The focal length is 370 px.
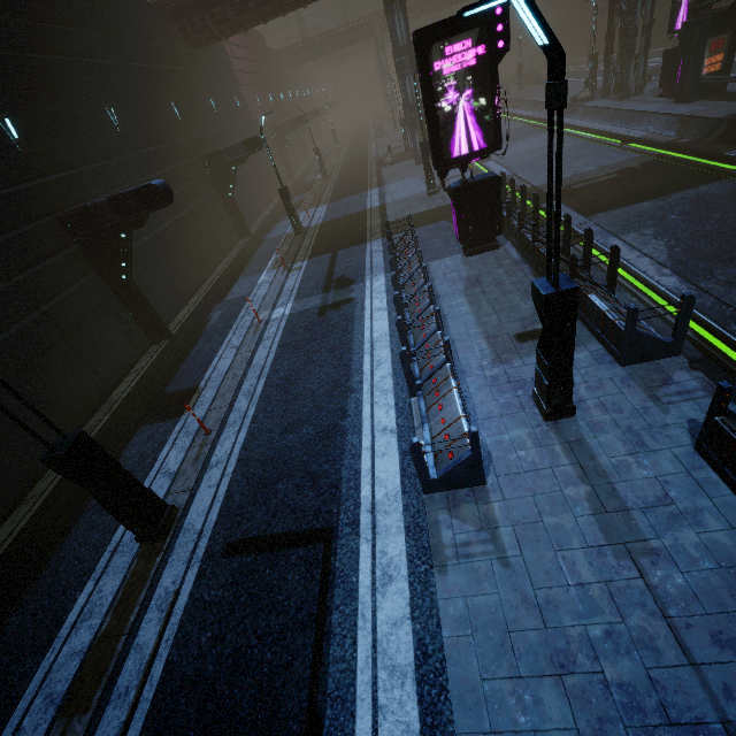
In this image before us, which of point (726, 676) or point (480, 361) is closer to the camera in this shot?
point (726, 676)

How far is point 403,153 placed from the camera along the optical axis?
31.9m

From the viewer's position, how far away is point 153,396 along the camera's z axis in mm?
11086

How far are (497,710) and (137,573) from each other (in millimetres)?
5903

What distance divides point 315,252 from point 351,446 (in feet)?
41.2

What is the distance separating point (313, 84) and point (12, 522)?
274 feet

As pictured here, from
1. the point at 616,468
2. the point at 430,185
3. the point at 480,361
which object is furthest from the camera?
the point at 430,185

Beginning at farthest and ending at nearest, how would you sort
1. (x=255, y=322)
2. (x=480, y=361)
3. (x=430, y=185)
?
(x=430, y=185) > (x=255, y=322) > (x=480, y=361)

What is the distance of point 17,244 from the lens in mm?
10055

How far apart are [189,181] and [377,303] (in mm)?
14976

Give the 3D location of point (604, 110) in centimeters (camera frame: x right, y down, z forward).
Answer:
(1544, -1680, 2405)

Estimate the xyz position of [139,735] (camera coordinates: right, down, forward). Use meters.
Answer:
(-2.82, 4.54, 4.55)

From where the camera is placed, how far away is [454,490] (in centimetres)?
591

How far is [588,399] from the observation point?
655 centimetres

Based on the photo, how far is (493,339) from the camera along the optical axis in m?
8.60

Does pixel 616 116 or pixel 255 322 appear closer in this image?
pixel 255 322

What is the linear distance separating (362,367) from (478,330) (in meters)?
3.00

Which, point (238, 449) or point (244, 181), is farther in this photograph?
point (244, 181)

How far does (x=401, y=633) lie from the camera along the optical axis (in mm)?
4609

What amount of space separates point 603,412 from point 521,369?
1.73 metres

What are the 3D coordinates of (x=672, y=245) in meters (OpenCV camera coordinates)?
(9.50, -3.82, 11.49)

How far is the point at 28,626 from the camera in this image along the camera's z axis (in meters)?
6.18

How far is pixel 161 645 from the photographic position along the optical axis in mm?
5316
